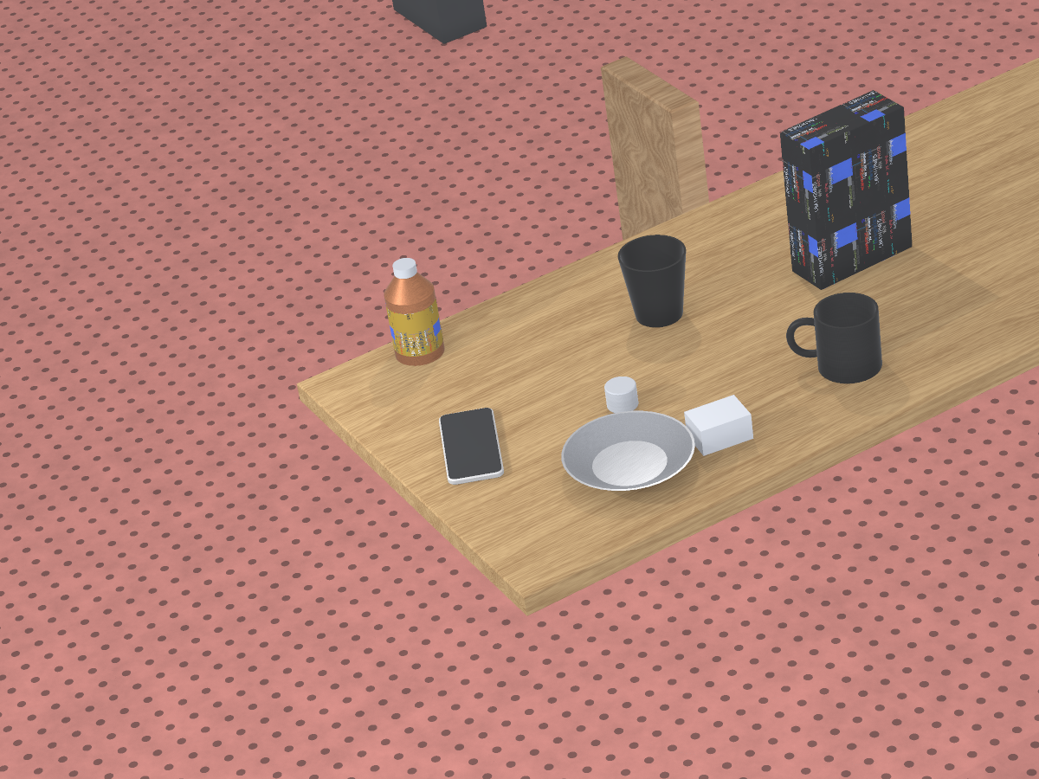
Q: How far away does the bottle seen at (413, 316) sit from the point where this was shot?
A: Approximately 3.65 meters
Q: How far from the bottle seen at (413, 316) is the spot at (570, 169)?
A: Approximately 2.31 meters
Q: What's the length of the vector from the cylinder seen at (621, 394) to the block seen at (719, 425)?
A: Approximately 0.15 meters
Q: Could you estimate how far the spot at (640, 413) is from the camera?
A: Approximately 3.50 meters
